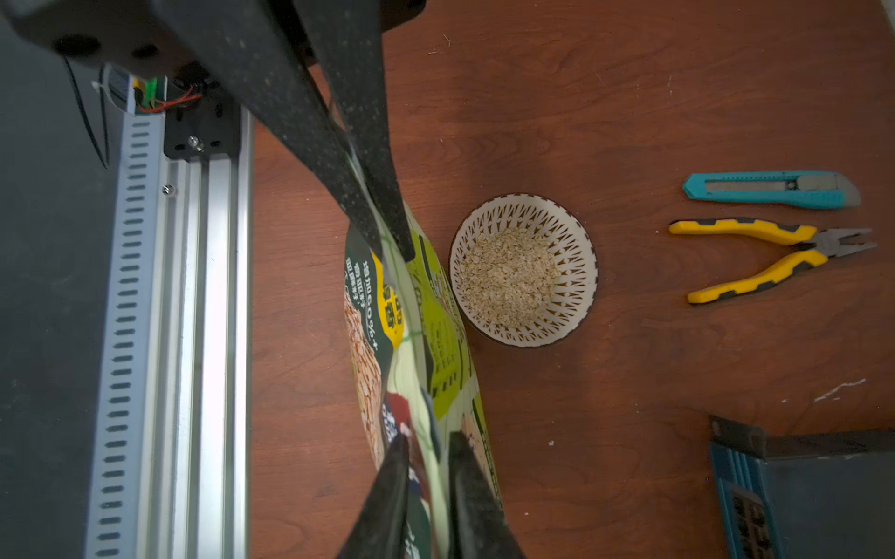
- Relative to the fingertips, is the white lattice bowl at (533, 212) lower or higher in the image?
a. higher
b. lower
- a
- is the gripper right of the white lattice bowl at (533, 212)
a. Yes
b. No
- b
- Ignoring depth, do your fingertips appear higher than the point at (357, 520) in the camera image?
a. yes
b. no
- a
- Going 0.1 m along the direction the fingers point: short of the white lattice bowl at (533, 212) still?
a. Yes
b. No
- a
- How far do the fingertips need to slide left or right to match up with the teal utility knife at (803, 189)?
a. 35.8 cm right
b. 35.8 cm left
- a
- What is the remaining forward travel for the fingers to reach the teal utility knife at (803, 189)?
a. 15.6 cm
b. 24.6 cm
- b
